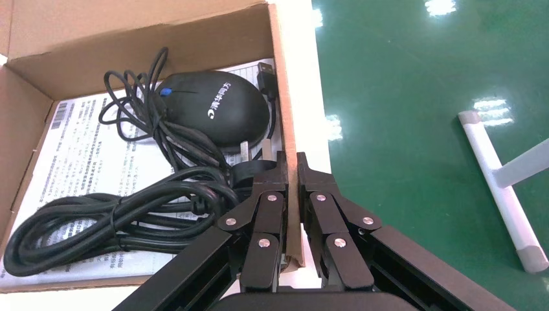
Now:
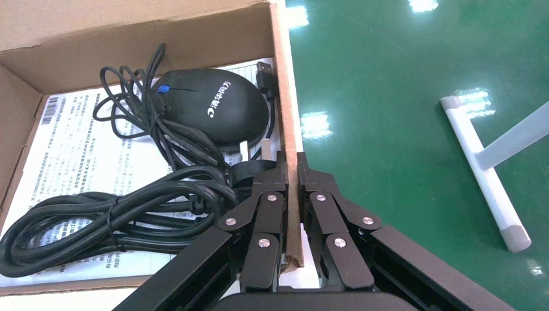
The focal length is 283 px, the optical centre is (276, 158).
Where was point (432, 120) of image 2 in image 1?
[448, 134]
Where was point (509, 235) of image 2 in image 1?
[526, 255]
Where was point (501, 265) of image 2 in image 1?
[517, 286]
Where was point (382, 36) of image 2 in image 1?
[400, 48]
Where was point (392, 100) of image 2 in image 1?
[408, 112]
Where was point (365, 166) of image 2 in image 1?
[379, 178]
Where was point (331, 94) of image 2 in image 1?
[347, 105]
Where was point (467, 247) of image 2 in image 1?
[481, 266]
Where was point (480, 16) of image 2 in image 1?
[501, 29]
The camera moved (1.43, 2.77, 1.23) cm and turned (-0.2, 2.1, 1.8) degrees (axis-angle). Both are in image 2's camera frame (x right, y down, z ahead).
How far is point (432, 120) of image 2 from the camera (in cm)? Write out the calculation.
Same point in image 1: (448, 134)
Lens distortion: small
Corrected for the turn = (448, 134) rotated by (0.2, -2.1, -1.8) degrees = (433, 128)
Shift in y = 128 - 120 = 8 px, too small to triangulate
Depth by eye ~ 94.0 cm
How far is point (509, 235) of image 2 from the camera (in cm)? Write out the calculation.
Same point in image 1: (526, 255)
Lens distortion: small
Corrected for the turn = (526, 255) rotated by (0.2, -2.1, -1.8) degrees = (511, 243)
Shift in y = 243 - 235 = 8 px, too small to triangulate
Depth by eye ~ 75.9 cm
